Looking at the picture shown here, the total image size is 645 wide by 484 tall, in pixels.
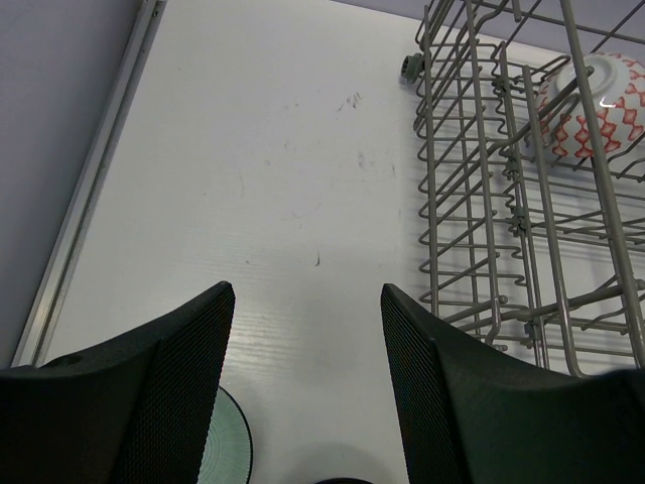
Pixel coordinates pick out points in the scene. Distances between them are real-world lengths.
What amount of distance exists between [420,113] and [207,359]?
0.435 meters

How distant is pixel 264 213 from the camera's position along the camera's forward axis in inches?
16.02

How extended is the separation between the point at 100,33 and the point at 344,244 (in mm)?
352

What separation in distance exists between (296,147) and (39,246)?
0.891 feet

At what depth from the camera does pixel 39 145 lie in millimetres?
349

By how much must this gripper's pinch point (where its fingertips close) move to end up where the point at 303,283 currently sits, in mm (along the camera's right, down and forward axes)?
(-11, 20, 236)

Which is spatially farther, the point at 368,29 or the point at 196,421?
the point at 368,29

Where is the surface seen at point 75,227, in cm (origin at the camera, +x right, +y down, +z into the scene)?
(-23.9, -1.7, 38.0)

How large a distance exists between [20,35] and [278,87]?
249mm

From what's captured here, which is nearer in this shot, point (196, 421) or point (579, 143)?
point (196, 421)

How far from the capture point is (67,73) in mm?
377

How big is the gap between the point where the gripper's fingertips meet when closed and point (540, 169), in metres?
0.164

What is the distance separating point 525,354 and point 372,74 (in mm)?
375

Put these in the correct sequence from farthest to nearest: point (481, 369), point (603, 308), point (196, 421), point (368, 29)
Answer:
point (368, 29), point (603, 308), point (196, 421), point (481, 369)

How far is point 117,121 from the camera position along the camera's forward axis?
17.07 inches

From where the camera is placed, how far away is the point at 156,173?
0.404 meters

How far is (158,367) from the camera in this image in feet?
0.275

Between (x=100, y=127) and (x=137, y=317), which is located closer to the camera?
(x=137, y=317)

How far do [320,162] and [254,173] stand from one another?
7.5 cm

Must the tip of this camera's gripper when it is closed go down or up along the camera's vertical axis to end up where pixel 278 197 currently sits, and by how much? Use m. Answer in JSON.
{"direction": "up", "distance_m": 0.068}

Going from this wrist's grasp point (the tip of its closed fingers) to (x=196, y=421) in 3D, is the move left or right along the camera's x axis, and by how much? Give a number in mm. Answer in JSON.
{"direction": "left", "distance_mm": 29}

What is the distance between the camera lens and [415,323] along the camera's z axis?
0.101 metres

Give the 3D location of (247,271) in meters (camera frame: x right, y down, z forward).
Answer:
(-0.071, 0.026, 0.381)

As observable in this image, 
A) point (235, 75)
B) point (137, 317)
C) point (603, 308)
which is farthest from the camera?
point (235, 75)

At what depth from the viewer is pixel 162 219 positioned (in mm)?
387

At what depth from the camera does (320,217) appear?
0.416m

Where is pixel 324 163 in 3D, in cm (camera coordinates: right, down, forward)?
(0.3, -9.0, 44.2)
